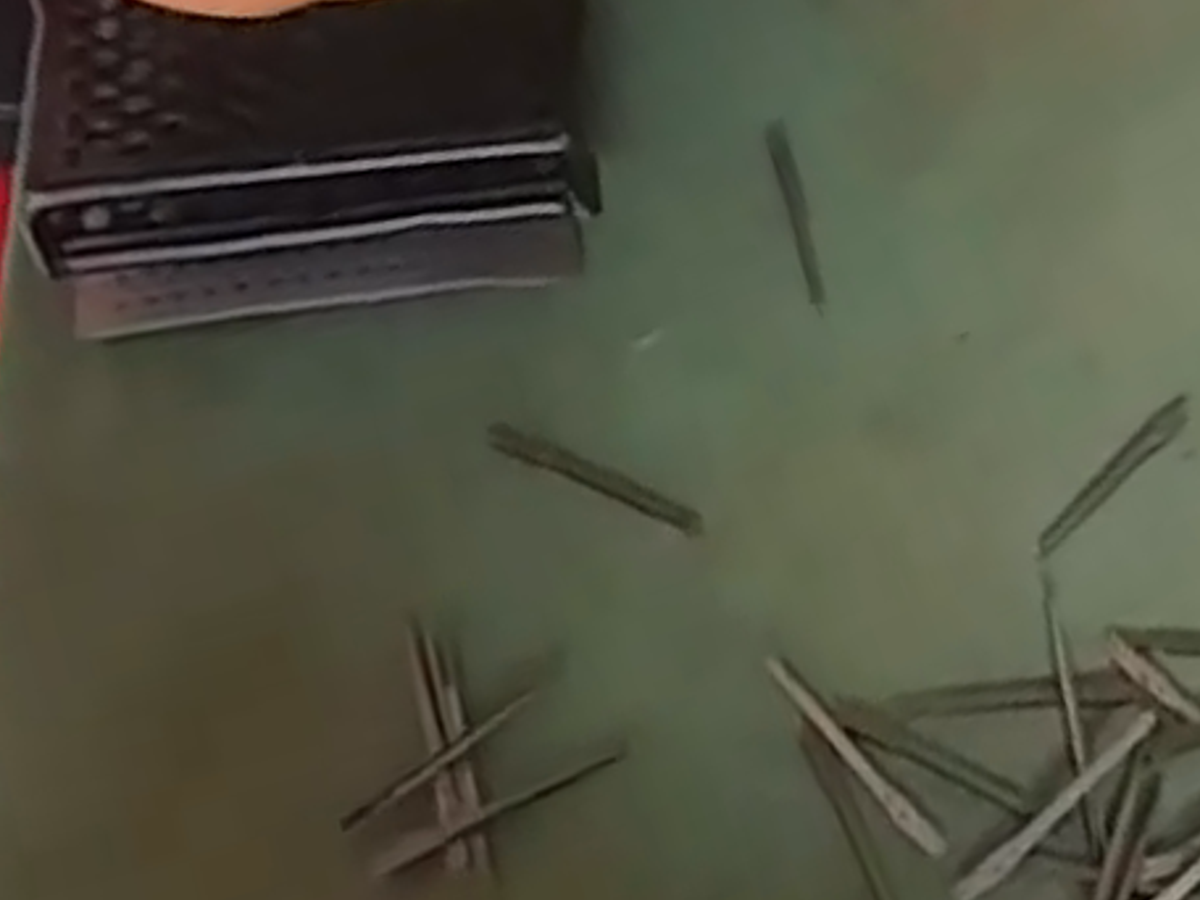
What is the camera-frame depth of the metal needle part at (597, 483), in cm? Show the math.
Opposite edges: (487, 429), (703, 523)
True span parallel to the image plane ≈ 6.6 cm
Span in the image = sqrt((703 - 487)^2 + (523 - 429)^2) = 236 px
Focal length ≈ 1650 px
Depth = focal length * true span / span in the image = 1650 * 6.6 / 236 = 46.1 cm
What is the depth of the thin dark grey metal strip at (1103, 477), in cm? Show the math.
Opposite edges: (1189, 398), (1037, 552)
True span parallel to the image plane ≈ 6.2 cm
Span in the image = sqrt((1189 - 1037)^2 + (552 - 398)^2) = 216 px
Depth = focal length * true span / span in the image = 1650 * 6.2 / 216 = 47.4 cm
